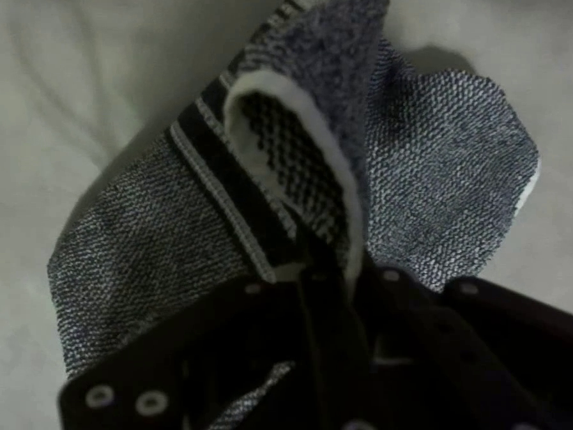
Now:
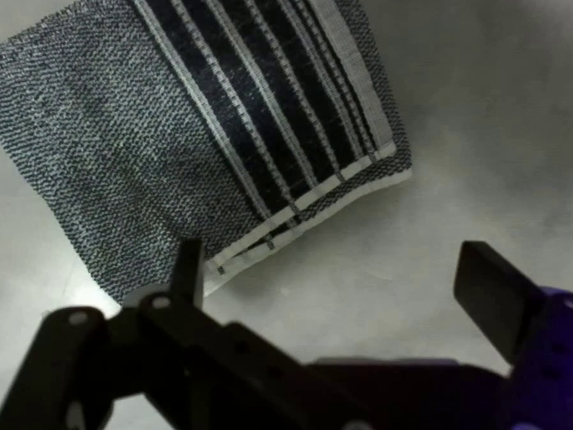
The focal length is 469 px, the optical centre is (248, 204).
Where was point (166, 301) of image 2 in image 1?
on the gripper
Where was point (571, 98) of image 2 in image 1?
out of view
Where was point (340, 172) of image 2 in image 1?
moved
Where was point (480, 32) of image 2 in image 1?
out of view
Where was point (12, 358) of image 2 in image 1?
out of view
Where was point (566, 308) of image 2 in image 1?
on the gripper
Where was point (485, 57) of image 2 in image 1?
out of view
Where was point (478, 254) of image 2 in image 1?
on the gripper
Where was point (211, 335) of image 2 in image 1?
on the gripper
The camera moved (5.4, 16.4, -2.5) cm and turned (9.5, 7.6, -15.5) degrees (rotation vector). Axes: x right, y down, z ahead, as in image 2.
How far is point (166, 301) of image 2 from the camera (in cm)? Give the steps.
Match in image 1: it moves with the camera, so can't triangulate
Depth by eye ≈ 11.5 cm
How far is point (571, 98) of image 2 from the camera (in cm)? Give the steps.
Match in image 1: out of view, so can't triangulate
Depth by eye ≈ 38.8 cm
